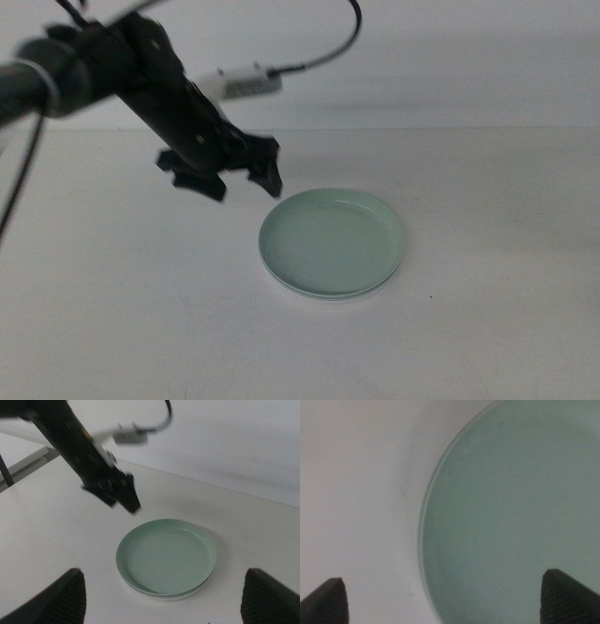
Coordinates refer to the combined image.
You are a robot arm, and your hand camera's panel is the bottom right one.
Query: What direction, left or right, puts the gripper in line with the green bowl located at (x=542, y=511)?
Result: right
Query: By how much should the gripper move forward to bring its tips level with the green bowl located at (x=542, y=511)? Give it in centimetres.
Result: approximately 11.3 centimetres
